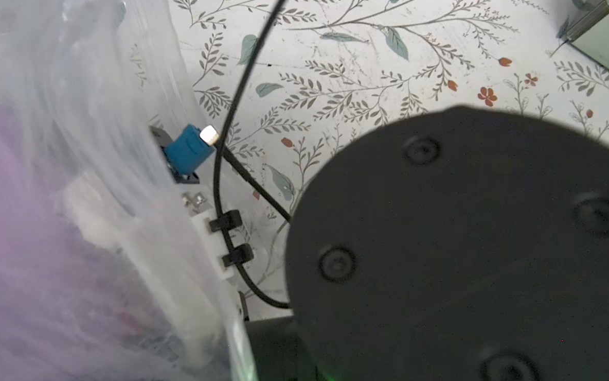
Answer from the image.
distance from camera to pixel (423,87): 32cm
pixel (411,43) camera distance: 34cm
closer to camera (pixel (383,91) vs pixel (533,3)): pixel (383,91)
